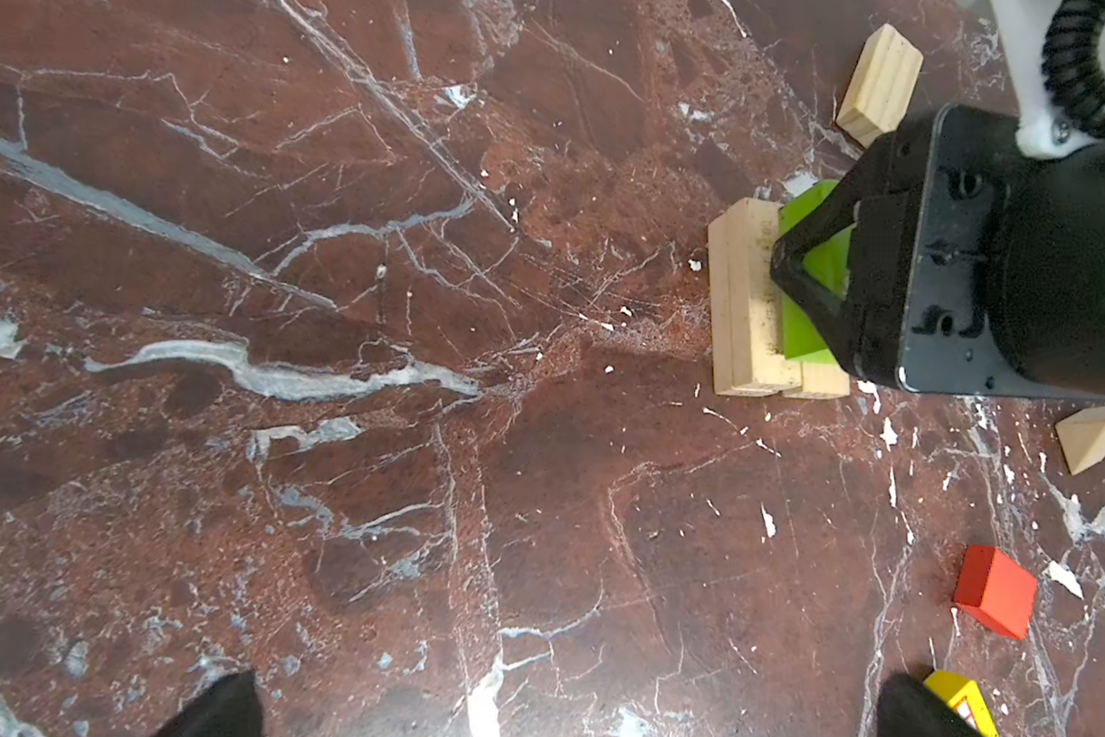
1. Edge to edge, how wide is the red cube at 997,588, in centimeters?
~3.7 centimeters
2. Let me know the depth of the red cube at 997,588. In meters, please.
~0.292 meters
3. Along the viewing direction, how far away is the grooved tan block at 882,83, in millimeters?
~321 millimeters
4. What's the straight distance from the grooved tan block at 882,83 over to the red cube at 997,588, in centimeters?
~24.4 centimeters
